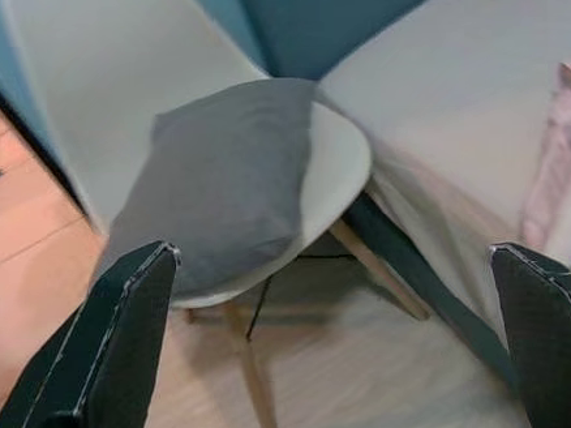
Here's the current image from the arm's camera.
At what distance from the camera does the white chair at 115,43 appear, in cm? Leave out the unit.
83.0
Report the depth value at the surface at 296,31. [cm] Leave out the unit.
89.2
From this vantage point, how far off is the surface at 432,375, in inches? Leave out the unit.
35.3
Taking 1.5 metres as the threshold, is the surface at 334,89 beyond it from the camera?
no
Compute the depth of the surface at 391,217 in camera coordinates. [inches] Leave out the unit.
32.4
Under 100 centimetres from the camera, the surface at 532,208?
yes
